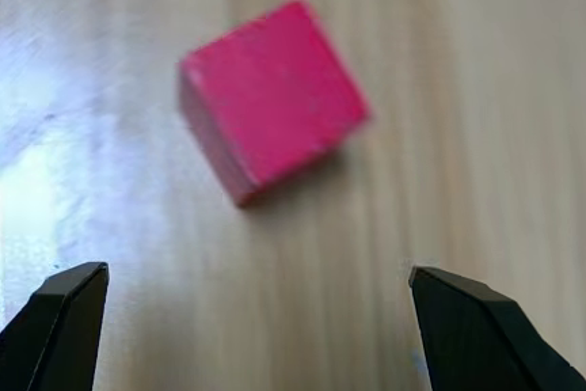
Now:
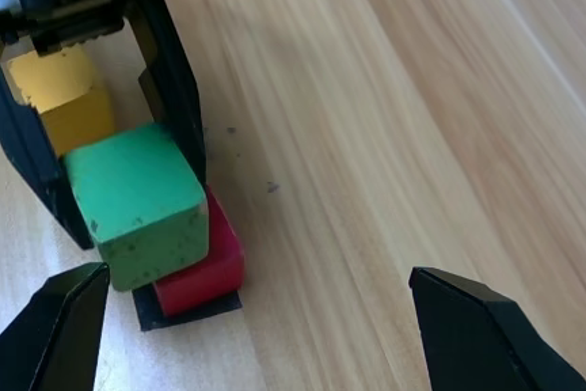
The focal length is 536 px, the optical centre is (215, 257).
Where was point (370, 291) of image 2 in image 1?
out of view
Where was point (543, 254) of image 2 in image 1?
out of view
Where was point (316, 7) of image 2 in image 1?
out of view
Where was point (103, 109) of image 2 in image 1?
out of view
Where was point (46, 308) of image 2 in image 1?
on the gripper
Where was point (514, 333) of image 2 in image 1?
on the gripper
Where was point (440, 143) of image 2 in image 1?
out of view
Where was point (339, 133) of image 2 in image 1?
out of view
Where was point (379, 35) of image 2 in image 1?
out of view
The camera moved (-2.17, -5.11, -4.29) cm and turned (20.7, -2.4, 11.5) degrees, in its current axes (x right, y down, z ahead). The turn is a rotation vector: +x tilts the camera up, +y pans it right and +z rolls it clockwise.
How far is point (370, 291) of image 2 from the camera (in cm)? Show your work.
Match in image 1: out of view, so can't triangulate
Estimated depth ≈ 25.8 cm
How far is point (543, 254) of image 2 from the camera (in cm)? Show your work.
Match in image 1: out of view, so can't triangulate
Estimated depth ≈ 26.6 cm
